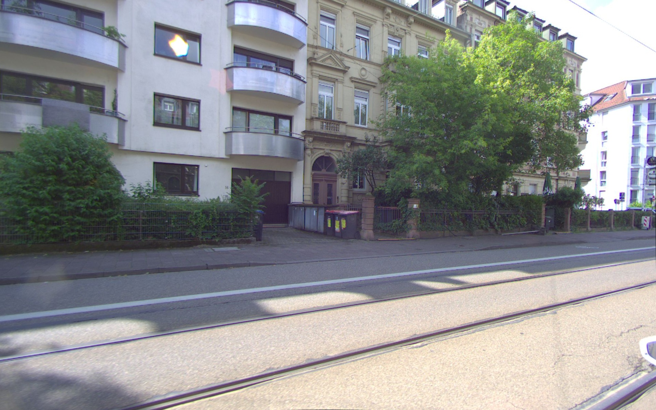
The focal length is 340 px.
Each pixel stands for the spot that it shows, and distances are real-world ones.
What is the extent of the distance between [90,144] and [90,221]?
78.1 inches

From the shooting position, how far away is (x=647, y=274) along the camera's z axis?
7.78 m

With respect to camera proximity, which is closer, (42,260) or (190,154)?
(42,260)

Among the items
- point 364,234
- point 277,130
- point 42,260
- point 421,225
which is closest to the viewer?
point 42,260

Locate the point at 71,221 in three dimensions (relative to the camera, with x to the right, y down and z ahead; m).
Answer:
(-6.76, 0.35, 8.77)

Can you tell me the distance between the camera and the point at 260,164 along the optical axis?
17.1 metres

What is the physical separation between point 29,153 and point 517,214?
68.2ft

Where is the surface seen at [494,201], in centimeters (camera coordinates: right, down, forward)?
(867, -31, 1778)

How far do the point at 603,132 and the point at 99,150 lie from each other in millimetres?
59660

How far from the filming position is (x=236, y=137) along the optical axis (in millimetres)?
15585

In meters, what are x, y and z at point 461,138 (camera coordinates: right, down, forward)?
(5.72, -2.89, 14.70)

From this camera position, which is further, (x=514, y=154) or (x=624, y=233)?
(x=624, y=233)

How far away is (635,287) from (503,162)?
10829 millimetres

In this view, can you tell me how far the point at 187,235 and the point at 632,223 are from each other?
32.2m

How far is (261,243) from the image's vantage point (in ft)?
36.5

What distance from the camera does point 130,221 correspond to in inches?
377

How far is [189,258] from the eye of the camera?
821cm

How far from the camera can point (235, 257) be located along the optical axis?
8.49 m

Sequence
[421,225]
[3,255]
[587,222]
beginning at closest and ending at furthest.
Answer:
[3,255] < [421,225] < [587,222]

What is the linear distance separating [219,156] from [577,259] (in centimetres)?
1451

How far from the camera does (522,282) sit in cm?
671

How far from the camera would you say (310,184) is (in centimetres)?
1898

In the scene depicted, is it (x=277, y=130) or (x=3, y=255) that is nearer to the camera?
(x=3, y=255)
